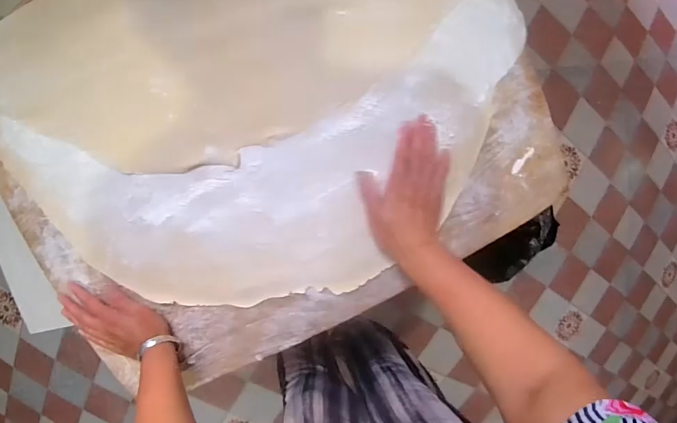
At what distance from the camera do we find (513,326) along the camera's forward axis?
38.1cm

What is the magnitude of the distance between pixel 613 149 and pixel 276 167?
50.31 inches

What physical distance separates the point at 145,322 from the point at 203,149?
9.25 inches

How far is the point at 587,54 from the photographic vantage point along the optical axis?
3.768 feet

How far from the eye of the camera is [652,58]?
1193 mm

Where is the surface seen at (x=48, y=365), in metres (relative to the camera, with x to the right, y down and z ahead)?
(-0.929, 0.489, 1.073)

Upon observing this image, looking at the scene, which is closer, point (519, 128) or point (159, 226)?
point (159, 226)

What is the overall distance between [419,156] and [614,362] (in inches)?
65.84

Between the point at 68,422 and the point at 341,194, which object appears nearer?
the point at 341,194

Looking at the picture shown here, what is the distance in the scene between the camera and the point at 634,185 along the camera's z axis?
4.270 ft

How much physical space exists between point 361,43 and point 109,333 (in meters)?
0.49

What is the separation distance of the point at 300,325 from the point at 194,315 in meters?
0.14

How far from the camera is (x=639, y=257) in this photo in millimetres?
1388

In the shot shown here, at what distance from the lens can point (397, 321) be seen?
44.03 inches

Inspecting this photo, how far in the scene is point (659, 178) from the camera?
1.33 m

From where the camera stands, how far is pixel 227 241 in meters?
0.52

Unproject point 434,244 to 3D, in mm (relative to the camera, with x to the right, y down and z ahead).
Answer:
(110, 37, 483)

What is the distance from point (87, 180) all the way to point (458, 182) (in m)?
0.48

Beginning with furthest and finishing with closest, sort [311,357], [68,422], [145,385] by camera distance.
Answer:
[68,422]
[311,357]
[145,385]

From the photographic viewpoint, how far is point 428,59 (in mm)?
506

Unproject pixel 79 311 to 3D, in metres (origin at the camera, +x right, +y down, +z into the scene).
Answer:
(-0.356, 0.137, 0.498)

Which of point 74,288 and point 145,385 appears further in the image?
point 74,288

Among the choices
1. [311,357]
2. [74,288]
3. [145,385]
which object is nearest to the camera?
[145,385]
